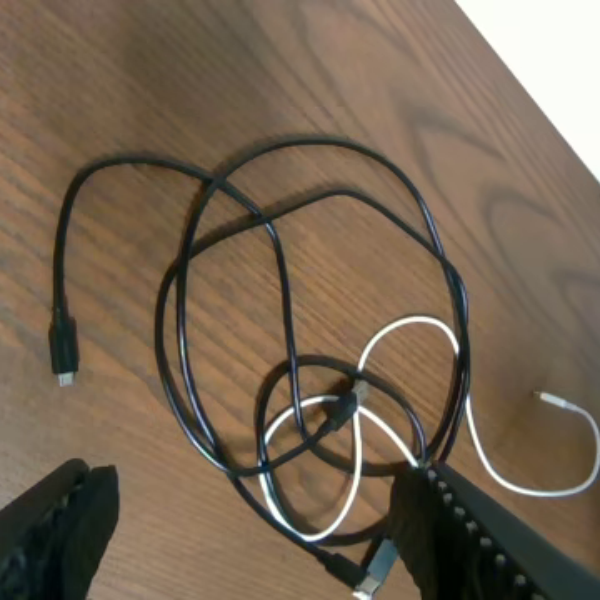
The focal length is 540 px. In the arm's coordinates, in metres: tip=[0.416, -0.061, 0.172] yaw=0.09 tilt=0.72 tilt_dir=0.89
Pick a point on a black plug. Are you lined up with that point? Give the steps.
Black plug: at (62, 325)
Where the gripper would land if lowered vertically: (49, 383)
Error right in the picture ≈ 0.004 m
Error up in the picture ≈ 0.027 m
Picture right, in the arm's axes = (cos(yaw), sin(yaw)) = (cos(0.09), sin(0.09)) = (0.996, 0.090)
Picture up, in the arm's axes = (-sin(yaw), cos(yaw)) = (-0.090, 0.996)
Move = error right × picture right + error up × picture up = 0.004 × (0.996, 0.090) + 0.027 × (-0.090, 0.996) = (0.002, 0.027) m
Goal = tip + move = (0.416, -0.061) + (0.002, 0.027) = (0.418, -0.034) m
Length of the move = √(0.002² + 0.027²) = 0.027 m
Lined up (within 0.02 m)? 0.027 ≥ 0.02, so no
